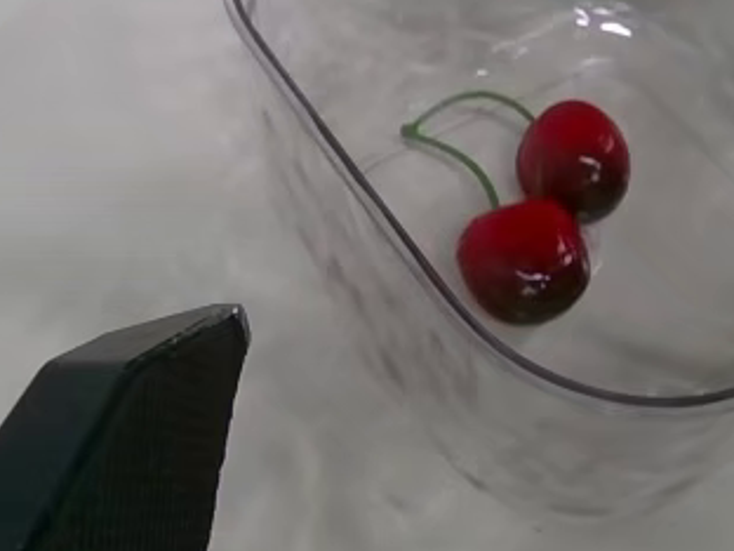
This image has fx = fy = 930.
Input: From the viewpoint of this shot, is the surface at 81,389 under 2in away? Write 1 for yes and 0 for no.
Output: 0
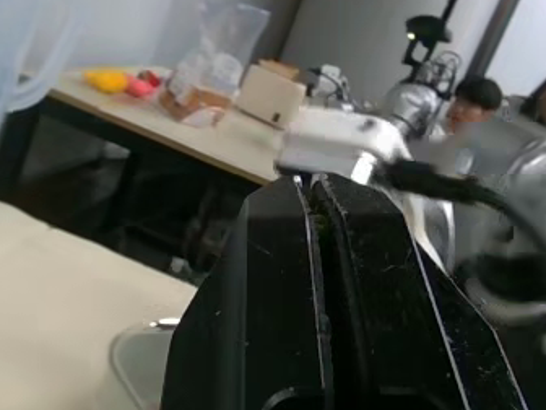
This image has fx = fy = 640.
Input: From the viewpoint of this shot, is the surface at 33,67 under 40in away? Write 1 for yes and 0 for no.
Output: 1
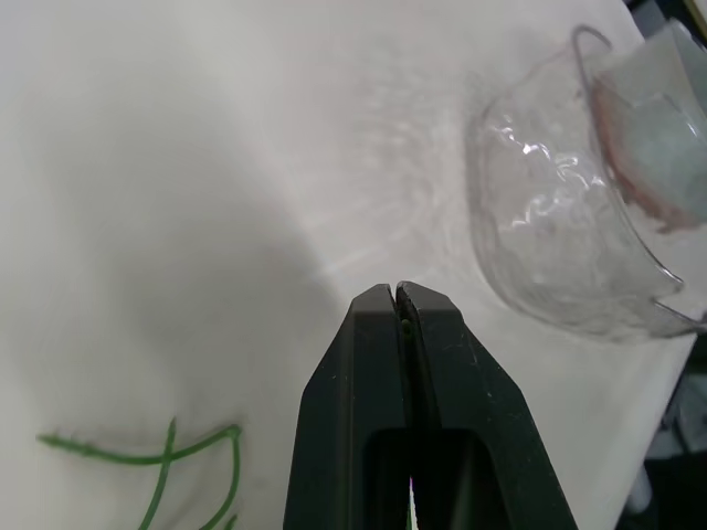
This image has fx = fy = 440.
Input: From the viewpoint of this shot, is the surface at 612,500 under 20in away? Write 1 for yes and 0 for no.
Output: 1
